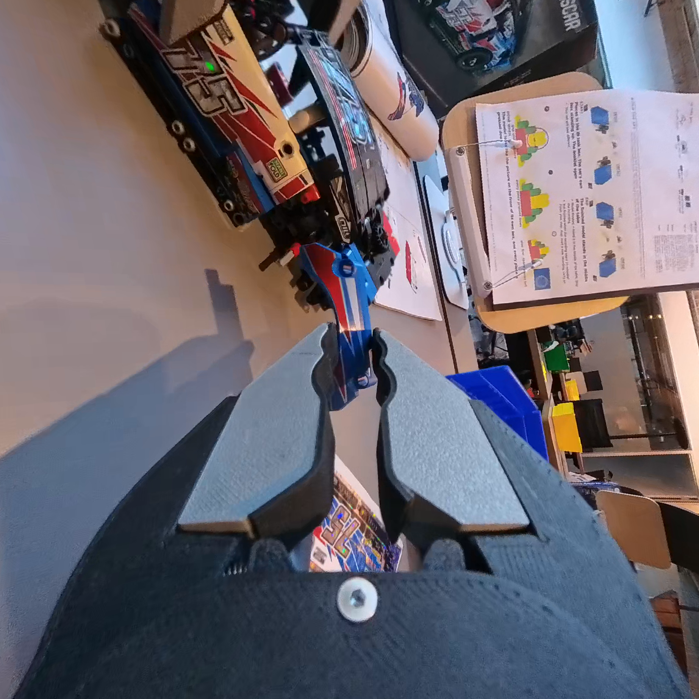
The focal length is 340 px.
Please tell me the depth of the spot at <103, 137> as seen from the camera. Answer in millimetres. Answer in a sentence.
The camera is 152 millimeters from the spot at <103, 137>.
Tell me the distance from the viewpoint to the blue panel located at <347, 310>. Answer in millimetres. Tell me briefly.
Depth: 143 millimeters.
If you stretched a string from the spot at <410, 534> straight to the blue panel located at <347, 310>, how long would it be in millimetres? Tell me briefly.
Estimated: 93 millimeters.
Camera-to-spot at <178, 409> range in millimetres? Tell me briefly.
153 millimeters or so.
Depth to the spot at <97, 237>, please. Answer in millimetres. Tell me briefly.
Roughly 141 millimeters from the viewpoint.
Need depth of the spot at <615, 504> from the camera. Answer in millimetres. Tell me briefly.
Roughly 1503 millimeters.
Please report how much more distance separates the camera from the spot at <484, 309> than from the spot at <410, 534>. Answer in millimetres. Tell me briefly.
440 millimeters more distance.
